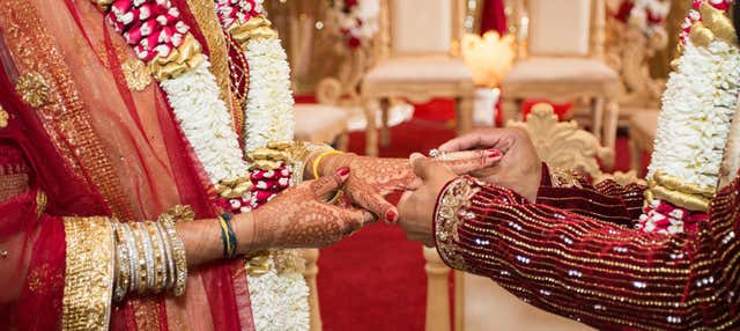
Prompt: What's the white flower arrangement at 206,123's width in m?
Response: 0.06 m

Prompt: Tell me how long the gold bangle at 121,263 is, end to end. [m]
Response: 0.09 m

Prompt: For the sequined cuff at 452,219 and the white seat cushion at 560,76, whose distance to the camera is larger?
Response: the white seat cushion

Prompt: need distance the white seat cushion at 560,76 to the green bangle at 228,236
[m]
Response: 3.00 m

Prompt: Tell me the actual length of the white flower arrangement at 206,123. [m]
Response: 0.14 m

